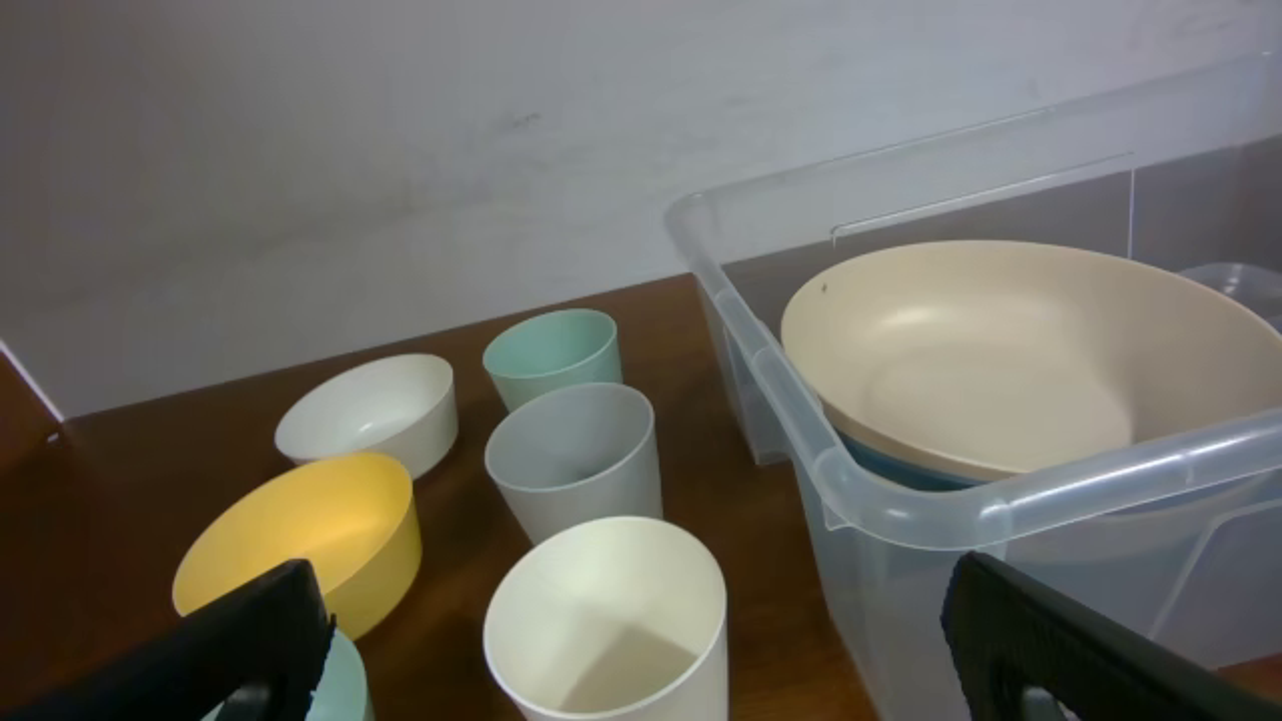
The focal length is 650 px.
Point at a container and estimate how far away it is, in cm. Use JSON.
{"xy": [1132, 173], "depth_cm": 39.2}
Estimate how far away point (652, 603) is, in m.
0.245
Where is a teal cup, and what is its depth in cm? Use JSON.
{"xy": [553, 351], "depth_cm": 39.9}
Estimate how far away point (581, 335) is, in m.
0.395
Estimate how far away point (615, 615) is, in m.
0.248
